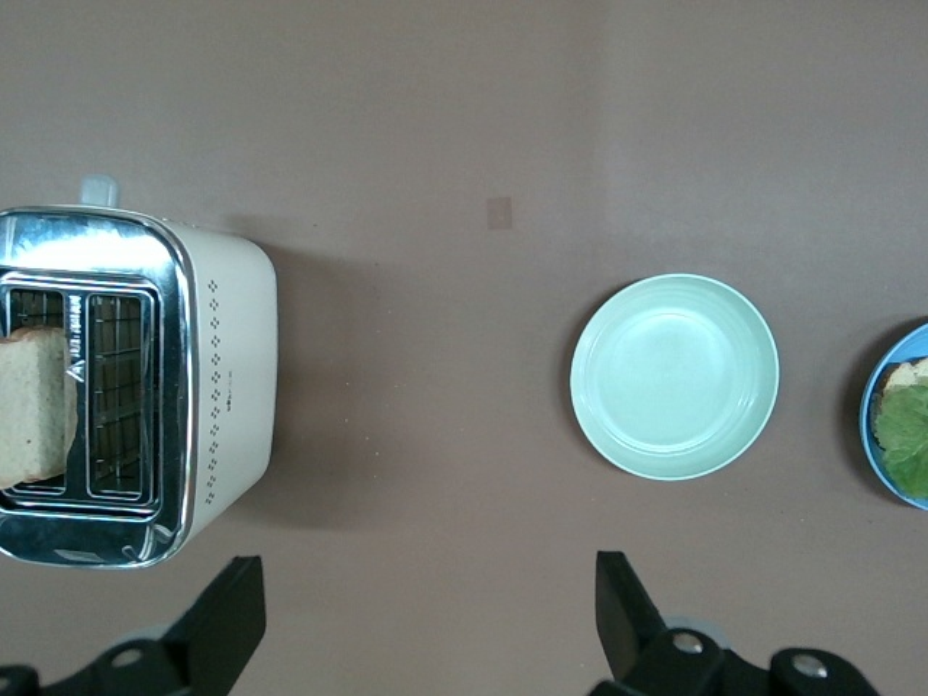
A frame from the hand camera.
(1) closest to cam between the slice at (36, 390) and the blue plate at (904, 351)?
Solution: slice
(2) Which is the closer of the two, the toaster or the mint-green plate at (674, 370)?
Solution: toaster
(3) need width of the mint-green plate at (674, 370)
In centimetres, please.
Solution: 20.0
